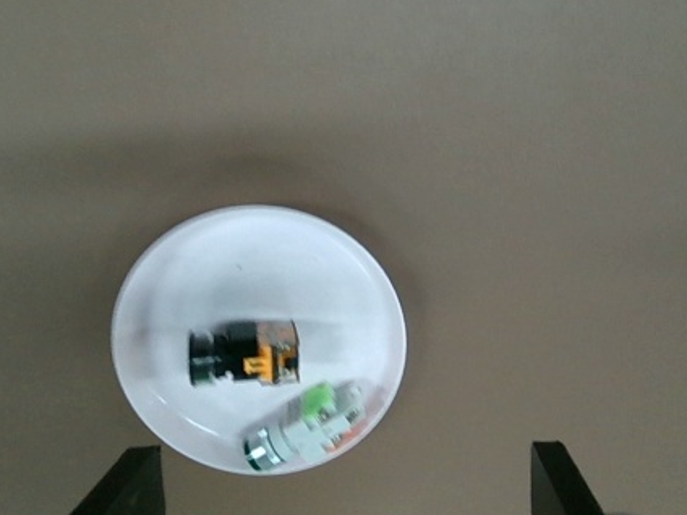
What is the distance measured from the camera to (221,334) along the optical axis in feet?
1.37

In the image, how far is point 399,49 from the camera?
1.225 feet

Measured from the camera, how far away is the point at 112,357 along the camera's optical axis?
426 mm

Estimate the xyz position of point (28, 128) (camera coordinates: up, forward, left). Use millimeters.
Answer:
(77, 383, 188)

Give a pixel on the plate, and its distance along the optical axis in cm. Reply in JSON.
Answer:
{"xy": [159, 271], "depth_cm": 40.3}

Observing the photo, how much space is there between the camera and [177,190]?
0.40 m

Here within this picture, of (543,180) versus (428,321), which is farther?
(428,321)

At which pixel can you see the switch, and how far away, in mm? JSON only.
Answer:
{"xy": [307, 425], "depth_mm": 405}

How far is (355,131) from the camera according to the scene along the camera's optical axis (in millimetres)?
387

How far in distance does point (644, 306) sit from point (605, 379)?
59 millimetres

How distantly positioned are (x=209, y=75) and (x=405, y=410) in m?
0.26

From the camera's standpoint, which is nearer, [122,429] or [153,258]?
[153,258]

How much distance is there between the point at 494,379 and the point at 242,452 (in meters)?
0.18

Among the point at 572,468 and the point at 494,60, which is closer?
the point at 572,468

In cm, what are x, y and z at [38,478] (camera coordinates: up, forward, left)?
(-15.1, 45.0, 20.8)

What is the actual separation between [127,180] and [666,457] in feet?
1.41

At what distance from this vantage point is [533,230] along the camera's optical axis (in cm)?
40.7

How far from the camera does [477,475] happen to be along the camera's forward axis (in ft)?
1.50

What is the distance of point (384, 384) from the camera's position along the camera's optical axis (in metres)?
0.42
